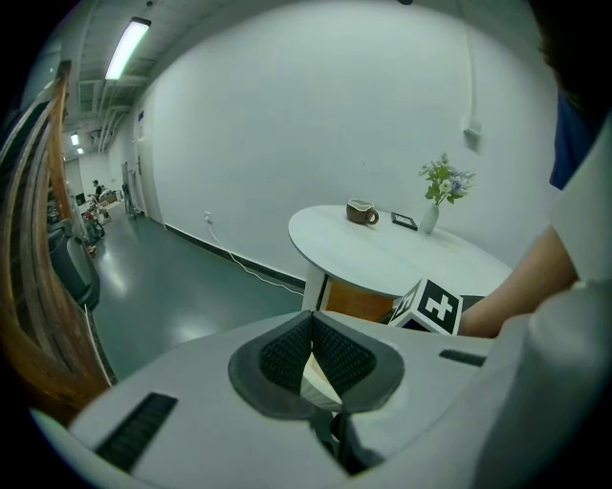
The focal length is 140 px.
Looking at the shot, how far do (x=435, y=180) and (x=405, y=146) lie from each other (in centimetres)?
27.1

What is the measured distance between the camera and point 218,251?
1327 millimetres

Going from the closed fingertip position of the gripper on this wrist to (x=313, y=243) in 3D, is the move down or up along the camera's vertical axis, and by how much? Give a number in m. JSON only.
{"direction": "up", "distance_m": 0.053}

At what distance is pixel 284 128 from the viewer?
0.676 m

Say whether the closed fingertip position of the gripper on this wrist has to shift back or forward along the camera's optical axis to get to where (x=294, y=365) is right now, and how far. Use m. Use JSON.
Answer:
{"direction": "back", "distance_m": 0.032}

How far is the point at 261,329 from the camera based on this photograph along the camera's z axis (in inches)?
2.97

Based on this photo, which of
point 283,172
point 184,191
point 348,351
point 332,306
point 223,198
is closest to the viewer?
point 348,351

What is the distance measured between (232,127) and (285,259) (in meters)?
1.016

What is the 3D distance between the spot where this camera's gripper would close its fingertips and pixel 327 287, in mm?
286

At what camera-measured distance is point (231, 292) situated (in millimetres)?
1037

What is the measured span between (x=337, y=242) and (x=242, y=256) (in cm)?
111.7

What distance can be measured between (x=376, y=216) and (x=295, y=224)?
263 millimetres

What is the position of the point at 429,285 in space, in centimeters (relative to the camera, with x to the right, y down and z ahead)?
(14.3, 5.0, 13.8)

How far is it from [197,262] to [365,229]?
5.026 ft

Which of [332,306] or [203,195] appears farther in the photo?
[203,195]

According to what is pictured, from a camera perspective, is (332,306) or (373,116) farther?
(373,116)

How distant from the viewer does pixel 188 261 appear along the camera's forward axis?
3.983 feet

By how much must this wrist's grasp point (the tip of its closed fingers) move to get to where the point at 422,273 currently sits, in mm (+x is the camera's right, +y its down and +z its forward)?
(251, 17, 168)

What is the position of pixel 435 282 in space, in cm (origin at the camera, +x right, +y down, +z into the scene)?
(15.5, 4.8, 14.0)

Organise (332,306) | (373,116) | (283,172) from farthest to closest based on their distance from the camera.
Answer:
(283,172) > (373,116) > (332,306)

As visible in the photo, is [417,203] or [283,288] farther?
[283,288]

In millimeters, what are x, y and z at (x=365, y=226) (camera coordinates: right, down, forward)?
(194, -56, 473)

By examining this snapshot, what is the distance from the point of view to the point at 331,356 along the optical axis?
80 mm

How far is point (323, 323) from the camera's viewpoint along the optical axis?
89 mm

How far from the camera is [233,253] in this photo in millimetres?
1260

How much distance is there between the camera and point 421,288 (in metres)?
0.137

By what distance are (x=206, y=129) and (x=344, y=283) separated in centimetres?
140.2
